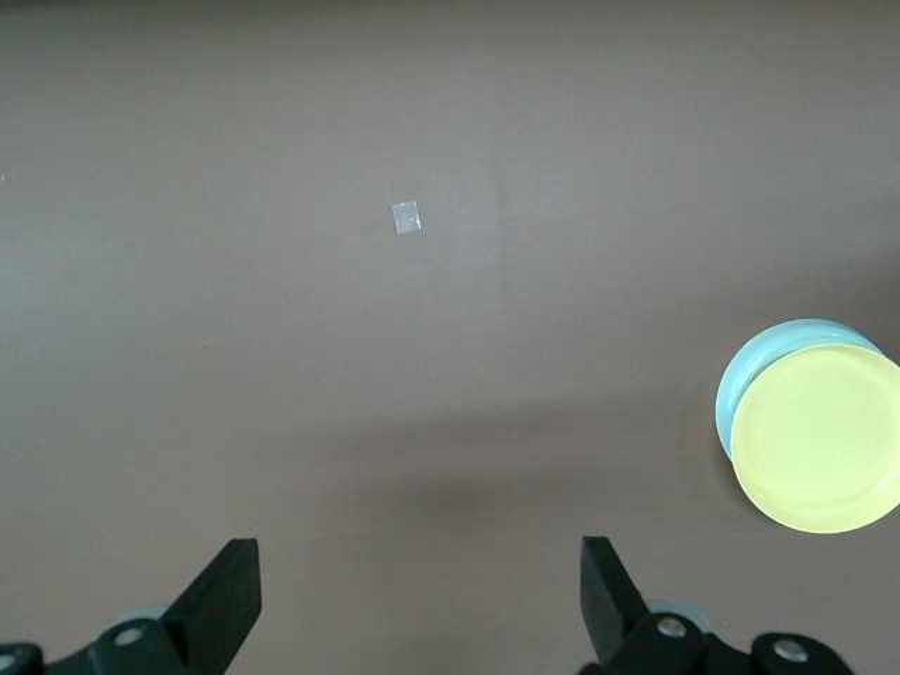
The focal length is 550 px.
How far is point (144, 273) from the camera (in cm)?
56.3
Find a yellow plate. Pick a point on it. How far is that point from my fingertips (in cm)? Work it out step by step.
Where the fingertips would meet: pixel (420, 549), depth ≈ 16.4 cm
Yellow plate: pixel (817, 421), depth ≈ 51.1 cm
Ahead = object depth - fingertip depth = 51.1 - 16.4 = 34.7 cm
Right of the fingertips ≈ 35.4 cm
Down from the fingertips ≈ 1.1 cm
Distance = √(ahead² + right² + down²) = √(34.7² + 35.4² + 1.1²) = 49.6 cm
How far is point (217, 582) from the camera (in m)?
0.12
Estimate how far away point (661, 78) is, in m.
0.52
